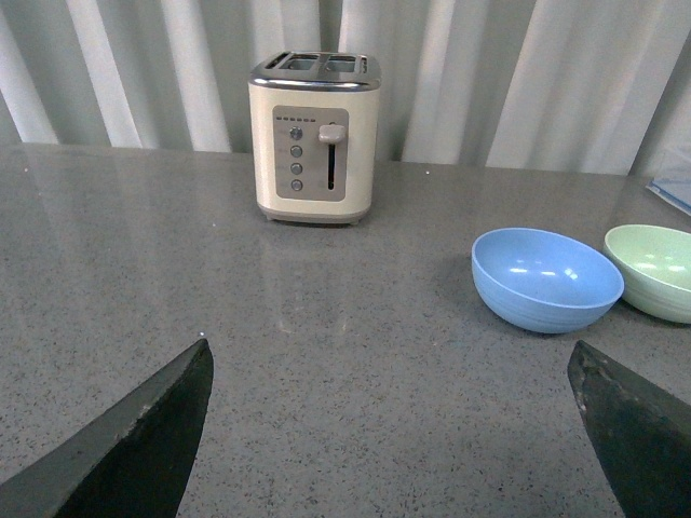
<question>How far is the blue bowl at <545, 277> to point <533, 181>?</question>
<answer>35.5 cm.</answer>
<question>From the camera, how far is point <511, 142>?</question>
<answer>76.6 cm.</answer>
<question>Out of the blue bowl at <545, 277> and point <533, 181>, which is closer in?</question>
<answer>The blue bowl at <545, 277>.</answer>
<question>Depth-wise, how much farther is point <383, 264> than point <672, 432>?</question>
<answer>42.5 cm.</answer>
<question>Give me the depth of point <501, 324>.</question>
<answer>40.9 cm.</answer>
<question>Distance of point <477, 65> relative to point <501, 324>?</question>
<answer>48.6 cm.</answer>
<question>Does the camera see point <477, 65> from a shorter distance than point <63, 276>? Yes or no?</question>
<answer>No.</answer>
